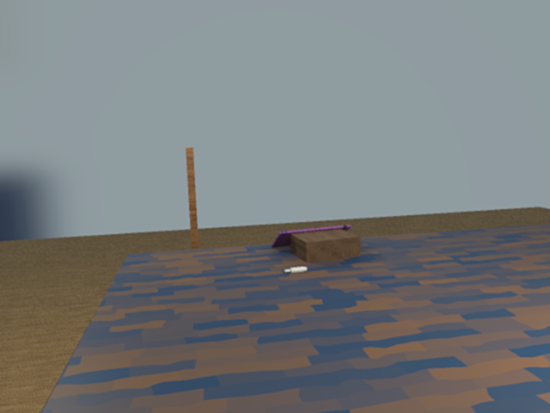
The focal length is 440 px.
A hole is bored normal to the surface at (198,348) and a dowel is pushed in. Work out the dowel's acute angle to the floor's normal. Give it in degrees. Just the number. 0
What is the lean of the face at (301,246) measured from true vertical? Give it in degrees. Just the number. 1
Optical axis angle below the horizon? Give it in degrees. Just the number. 9
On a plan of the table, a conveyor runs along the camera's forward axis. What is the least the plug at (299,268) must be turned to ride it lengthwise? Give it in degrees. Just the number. 75
